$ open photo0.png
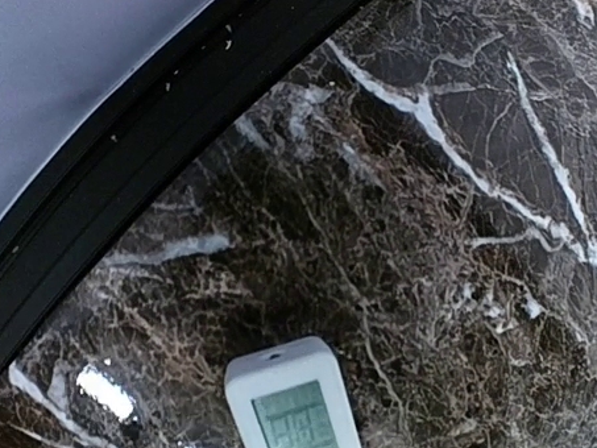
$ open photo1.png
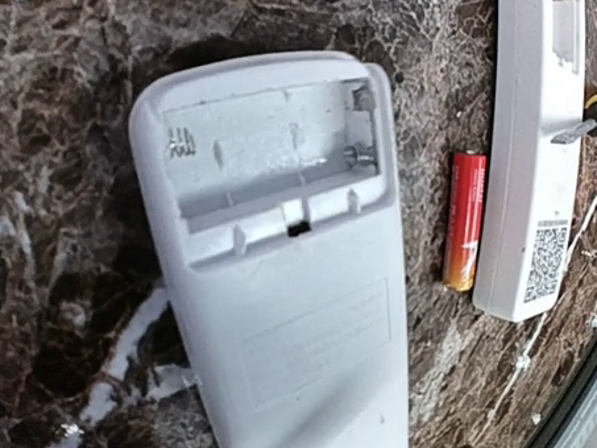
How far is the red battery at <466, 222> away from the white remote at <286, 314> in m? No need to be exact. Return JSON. {"answer_m": 0.07}
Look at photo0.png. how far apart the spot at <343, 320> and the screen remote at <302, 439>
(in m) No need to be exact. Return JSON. {"answer_m": 0.04}
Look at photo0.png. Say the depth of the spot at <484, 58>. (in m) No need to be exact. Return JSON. {"answer_m": 0.15}
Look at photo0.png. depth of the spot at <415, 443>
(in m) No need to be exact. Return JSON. {"answer_m": 0.16}
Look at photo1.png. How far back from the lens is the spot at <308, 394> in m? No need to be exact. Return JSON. {"answer_m": 0.10}
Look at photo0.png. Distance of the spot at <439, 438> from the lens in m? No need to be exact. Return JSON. {"answer_m": 0.16}
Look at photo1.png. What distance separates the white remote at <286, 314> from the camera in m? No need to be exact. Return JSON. {"answer_m": 0.09}
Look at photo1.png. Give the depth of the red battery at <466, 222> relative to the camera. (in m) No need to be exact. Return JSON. {"answer_m": 0.13}
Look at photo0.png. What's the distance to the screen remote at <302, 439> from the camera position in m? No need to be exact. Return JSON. {"answer_m": 0.13}
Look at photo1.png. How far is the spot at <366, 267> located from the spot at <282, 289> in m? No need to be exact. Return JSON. {"answer_m": 0.02}
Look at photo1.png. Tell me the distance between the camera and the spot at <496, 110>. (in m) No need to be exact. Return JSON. {"answer_m": 0.14}
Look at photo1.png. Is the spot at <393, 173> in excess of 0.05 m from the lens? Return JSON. {"answer": true}
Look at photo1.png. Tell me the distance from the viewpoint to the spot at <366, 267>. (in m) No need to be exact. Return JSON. {"answer_m": 0.10}
